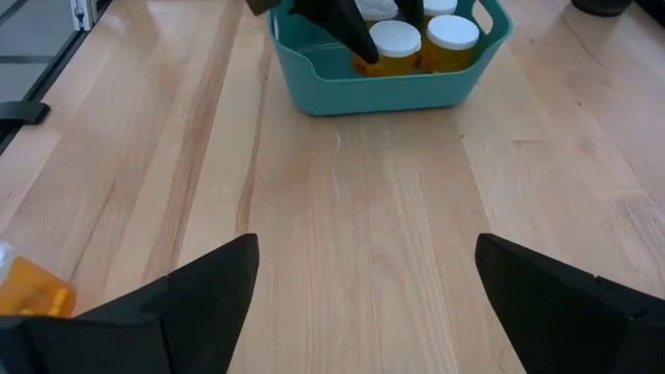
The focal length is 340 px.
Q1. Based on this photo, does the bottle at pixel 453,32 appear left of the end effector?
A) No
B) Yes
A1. A

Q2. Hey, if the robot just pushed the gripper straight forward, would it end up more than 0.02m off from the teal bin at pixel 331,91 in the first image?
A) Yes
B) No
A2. A

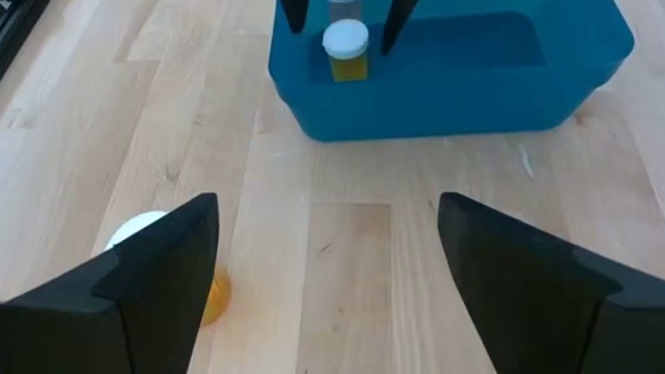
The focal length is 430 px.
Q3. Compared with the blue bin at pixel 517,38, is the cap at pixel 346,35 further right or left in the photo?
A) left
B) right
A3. A

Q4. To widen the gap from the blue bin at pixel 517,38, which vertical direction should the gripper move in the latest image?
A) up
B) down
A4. B

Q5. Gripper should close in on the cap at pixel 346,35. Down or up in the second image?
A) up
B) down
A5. A

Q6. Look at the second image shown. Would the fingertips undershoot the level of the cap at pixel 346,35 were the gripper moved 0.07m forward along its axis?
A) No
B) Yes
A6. B

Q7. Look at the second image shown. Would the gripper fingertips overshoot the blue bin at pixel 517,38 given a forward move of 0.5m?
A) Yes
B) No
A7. A

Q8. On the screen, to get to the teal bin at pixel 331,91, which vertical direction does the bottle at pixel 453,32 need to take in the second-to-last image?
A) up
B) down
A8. B

